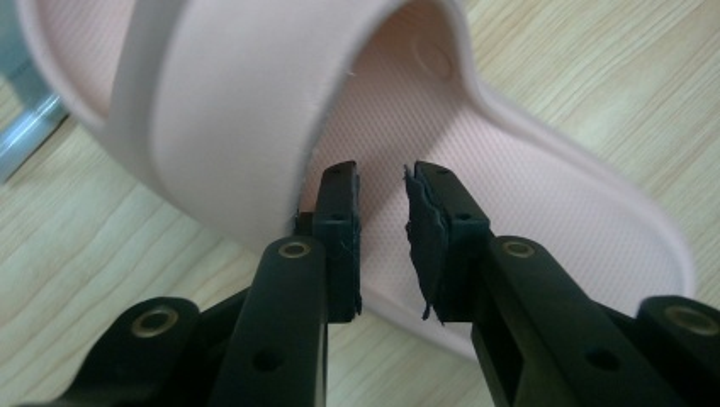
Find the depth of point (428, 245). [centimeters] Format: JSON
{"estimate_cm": 9.3}
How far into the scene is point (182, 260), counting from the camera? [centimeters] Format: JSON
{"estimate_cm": 15.4}
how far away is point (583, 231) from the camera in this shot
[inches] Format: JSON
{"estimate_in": 6.1}
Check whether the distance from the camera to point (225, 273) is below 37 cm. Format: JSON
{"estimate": true}
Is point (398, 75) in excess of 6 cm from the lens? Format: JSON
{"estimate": true}
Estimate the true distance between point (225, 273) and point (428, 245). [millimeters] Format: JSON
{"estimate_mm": 98}
